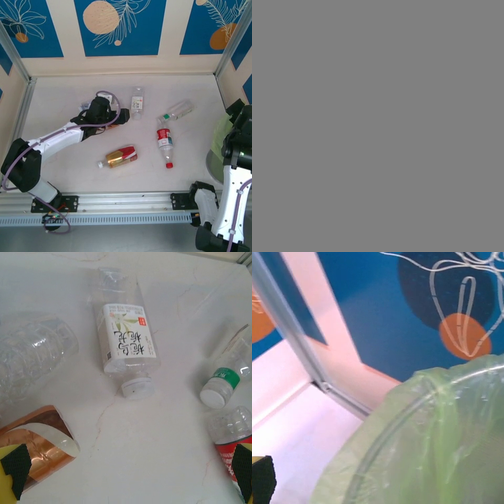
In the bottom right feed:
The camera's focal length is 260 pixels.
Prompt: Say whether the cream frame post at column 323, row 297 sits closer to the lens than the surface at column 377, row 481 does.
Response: No.

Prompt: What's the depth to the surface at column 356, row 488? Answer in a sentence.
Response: It's roughly 16.6 centimetres from the lens.

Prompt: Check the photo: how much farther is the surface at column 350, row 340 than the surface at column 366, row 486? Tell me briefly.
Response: About 30.0 centimetres further away.

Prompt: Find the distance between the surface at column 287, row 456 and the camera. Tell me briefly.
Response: Estimated at 55.8 centimetres.

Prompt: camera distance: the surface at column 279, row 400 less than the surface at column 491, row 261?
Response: No.

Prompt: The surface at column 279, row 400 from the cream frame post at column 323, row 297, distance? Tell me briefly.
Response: approx 35.6 centimetres

